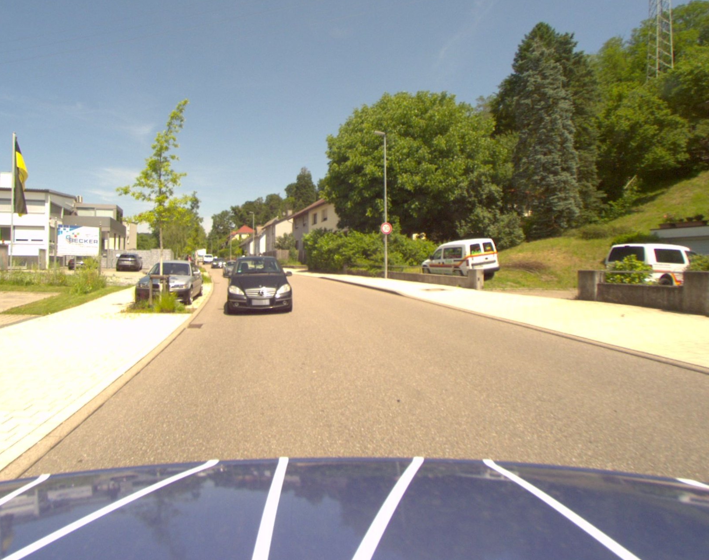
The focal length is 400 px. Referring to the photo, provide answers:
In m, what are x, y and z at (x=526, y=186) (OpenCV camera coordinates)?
(10.38, -5.93, 27.14)

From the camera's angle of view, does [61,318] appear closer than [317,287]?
Yes

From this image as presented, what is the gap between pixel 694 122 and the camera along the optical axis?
1226 inches

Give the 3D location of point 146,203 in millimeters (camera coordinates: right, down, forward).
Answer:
(-5741, -2094, 9986)

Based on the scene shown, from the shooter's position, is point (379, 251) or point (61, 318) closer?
point (61, 318)

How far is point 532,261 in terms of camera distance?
22092 millimetres

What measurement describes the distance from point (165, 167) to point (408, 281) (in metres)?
13.1

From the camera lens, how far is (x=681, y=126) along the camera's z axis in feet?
95.6

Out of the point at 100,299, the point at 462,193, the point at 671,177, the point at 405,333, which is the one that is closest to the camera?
the point at 405,333

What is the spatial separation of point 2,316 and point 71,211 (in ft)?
111

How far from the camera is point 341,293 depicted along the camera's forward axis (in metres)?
16.9

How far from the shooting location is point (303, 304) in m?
13.2

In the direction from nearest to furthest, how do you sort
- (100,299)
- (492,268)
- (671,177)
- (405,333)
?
(405,333), (100,299), (492,268), (671,177)

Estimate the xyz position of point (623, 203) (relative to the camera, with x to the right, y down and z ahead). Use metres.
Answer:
(16.77, -5.05, 28.99)

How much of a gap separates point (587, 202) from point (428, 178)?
9.72m

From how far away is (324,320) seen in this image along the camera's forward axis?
10204 mm

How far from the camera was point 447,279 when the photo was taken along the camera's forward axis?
1755cm

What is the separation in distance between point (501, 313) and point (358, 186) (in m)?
20.3

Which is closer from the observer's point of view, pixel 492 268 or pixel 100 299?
pixel 100 299

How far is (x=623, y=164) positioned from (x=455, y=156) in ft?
35.8

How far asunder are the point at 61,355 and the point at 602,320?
1075 cm

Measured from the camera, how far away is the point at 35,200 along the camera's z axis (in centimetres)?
2879

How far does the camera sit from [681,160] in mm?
29550
